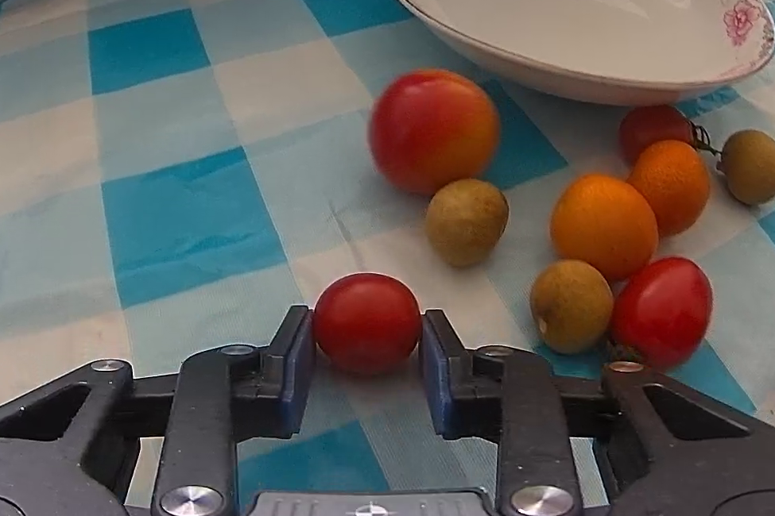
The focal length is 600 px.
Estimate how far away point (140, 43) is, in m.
0.264
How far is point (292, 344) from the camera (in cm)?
12.2
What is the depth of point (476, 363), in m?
0.112
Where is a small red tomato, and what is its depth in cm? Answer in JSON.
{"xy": [366, 321], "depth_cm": 14.0}
